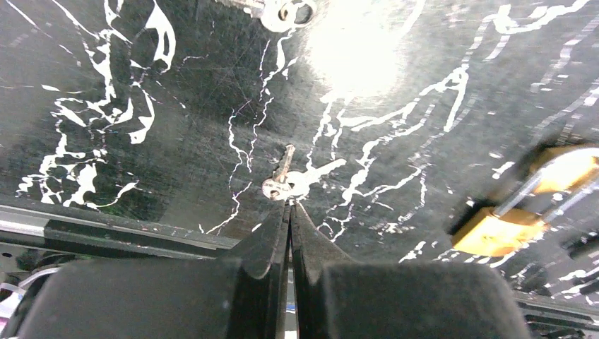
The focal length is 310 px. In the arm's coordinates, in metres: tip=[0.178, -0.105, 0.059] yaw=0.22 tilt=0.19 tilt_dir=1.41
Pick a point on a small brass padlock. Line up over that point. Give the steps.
Small brass padlock: pixel (504, 226)
Going straight down, the gripper lands at: (284, 150)
Gap right in the picture: about 0.163 m
Gap up in the picture: about -0.066 m
Picture right, in the arm's axes = (cos(yaw), sin(yaw)) = (cos(0.22), sin(0.22)) = (0.976, 0.218)
Picture up, in the arm's axes = (-sin(yaw), cos(yaw)) = (-0.218, 0.976)
Move = gap right * picture right + gap up * picture up = 0.163 * (0.976, 0.218) + (-0.066) * (-0.218, 0.976) = (0.173, -0.029) m
New position = tip + move = (0.178, -0.105) + (0.173, -0.029) = (0.351, -0.134) m
Distance to move = sqrt(0.173^2 + (-0.029)^2) = 0.175 m
Lined up before the move (within 0.02 m)? 0.175 >= 0.02, so no
